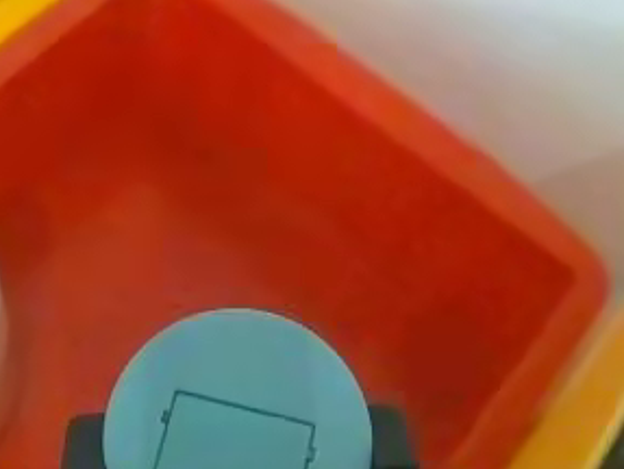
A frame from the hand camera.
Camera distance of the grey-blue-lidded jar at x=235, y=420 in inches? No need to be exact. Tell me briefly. Roughly 6 inches from the viewpoint.
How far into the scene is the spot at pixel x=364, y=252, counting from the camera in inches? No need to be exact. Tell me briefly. 12 inches.
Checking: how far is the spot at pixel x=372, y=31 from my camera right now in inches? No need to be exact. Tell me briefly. Roughly 13 inches.
